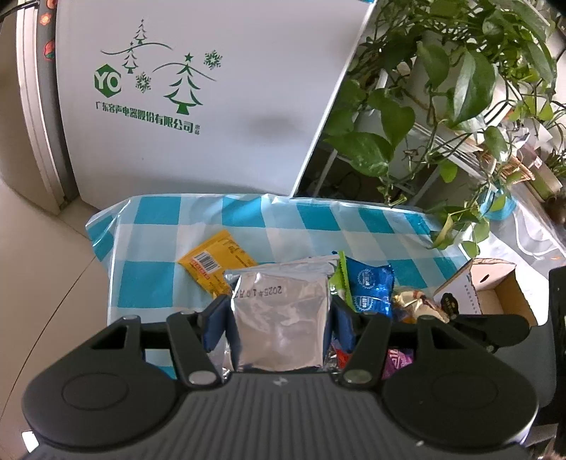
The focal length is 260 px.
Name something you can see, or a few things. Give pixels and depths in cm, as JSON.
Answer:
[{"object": "silver pouch", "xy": [281, 318], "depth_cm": 11.9}, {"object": "open box", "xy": [495, 294], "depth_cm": 35.5}]

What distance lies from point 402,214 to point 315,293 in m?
0.398

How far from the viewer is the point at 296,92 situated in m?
0.268

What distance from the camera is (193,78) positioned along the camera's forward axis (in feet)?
0.908

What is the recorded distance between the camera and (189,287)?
242 millimetres

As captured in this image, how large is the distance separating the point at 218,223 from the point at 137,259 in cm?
10.7

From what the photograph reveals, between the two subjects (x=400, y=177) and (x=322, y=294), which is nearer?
(x=322, y=294)

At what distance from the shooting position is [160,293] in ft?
0.753

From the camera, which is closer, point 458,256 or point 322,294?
point 322,294

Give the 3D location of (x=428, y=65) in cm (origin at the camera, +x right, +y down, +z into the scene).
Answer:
(15.2, -17.7, 19.7)

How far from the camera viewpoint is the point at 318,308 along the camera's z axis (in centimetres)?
12.1

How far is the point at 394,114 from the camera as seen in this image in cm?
27.3

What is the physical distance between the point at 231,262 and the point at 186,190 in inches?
8.54

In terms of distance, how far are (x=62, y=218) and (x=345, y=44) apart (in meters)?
0.738

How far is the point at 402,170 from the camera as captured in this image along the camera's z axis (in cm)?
59.3

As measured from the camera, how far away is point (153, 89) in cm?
29.6

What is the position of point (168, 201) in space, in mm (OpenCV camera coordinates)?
(-144, -47, 317)

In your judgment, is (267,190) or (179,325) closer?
(179,325)
